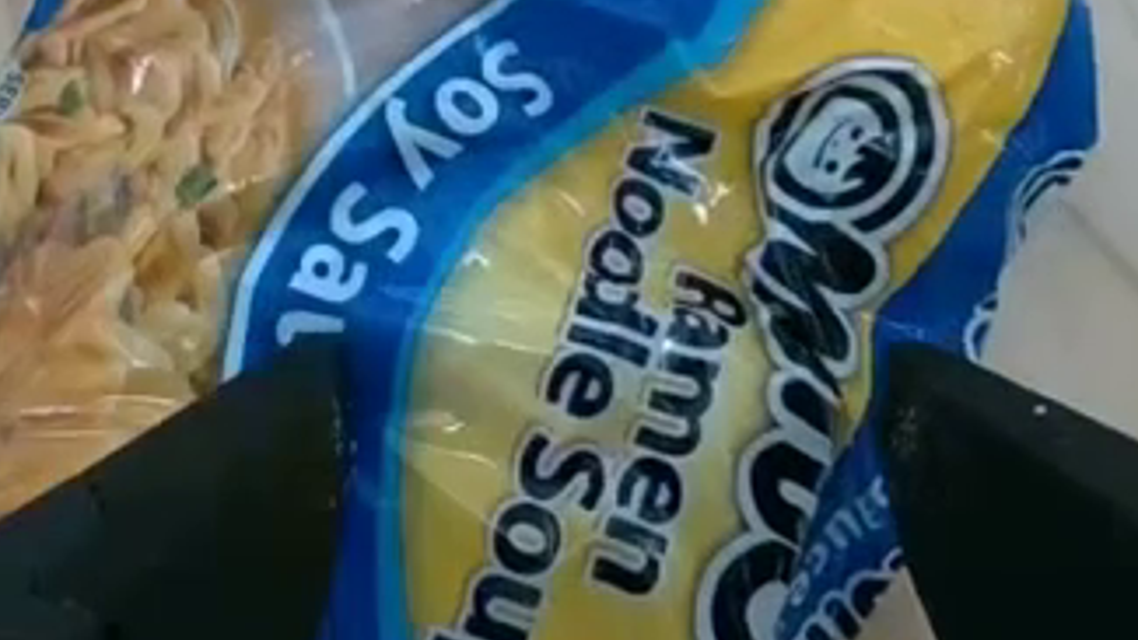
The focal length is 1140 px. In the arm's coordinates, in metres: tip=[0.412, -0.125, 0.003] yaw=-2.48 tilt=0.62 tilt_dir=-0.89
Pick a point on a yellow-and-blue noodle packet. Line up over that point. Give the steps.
Yellow-and-blue noodle packet: at (498, 400)
Spot straight below the gripper: (624, 381)
Error right in the picture ≈ -0.012 m
Error up in the picture ≈ -0.002 m
Picture right, in the arm's axes = (cos(yaw), sin(yaw)) = (cos(-2.48), sin(-2.48)) = (-0.789, -0.614)
Picture up, in the arm's axes = (-sin(yaw), cos(yaw)) = (0.614, -0.789)
Move = error right * picture right + error up * picture up = -0.012 * (-0.789, -0.614) + (-0.002) * (0.614, -0.789) = (0.008, 0.009) m
New position = tip + move = (0.412, -0.125) + (0.008, 0.009) = (0.420, -0.116) m
Distance to move = sqrt(0.008^2 + 0.009^2) = 0.012 m
Lined up before moving (within 0.02 m)? 0.012 < 0.02, so yes
